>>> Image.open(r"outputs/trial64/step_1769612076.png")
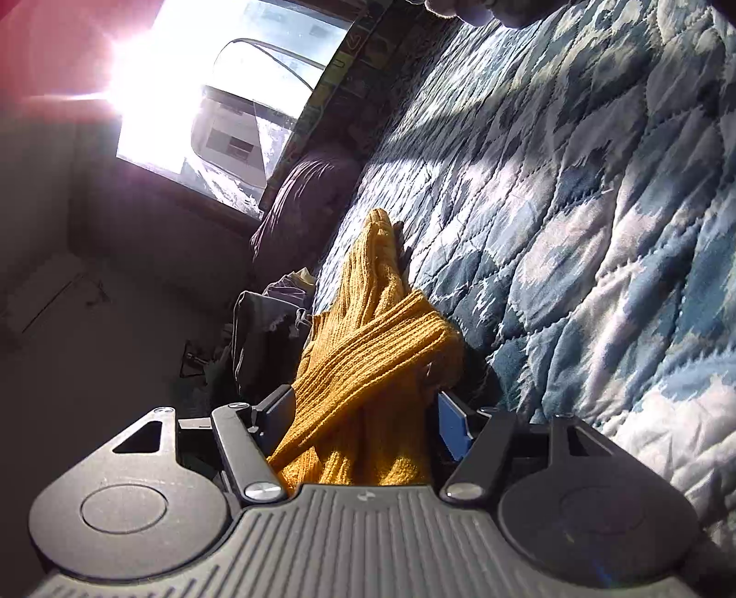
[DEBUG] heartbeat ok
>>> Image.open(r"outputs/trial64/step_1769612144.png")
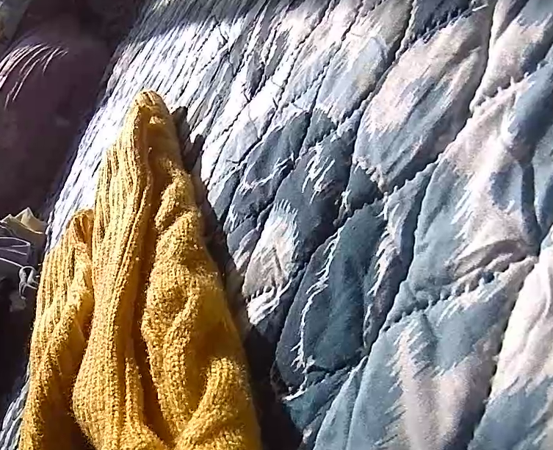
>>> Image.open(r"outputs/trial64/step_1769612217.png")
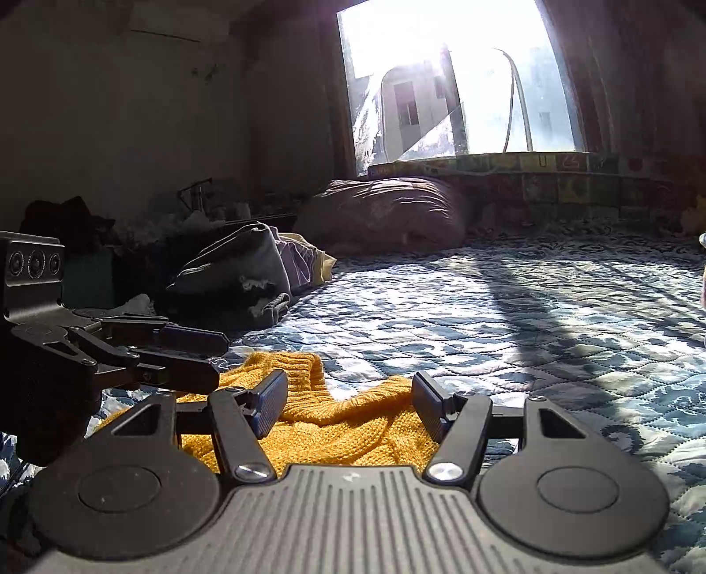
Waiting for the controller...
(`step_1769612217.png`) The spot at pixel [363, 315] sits 0.51 metres from the camera.
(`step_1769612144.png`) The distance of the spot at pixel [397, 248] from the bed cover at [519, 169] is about 0.04 metres.
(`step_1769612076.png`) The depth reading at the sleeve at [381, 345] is 0.16 metres.
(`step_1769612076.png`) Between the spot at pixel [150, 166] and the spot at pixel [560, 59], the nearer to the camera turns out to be the spot at pixel [560, 59].
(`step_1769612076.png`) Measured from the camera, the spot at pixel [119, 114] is 1.54 metres away.
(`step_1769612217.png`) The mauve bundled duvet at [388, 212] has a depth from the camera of 1.18 metres.
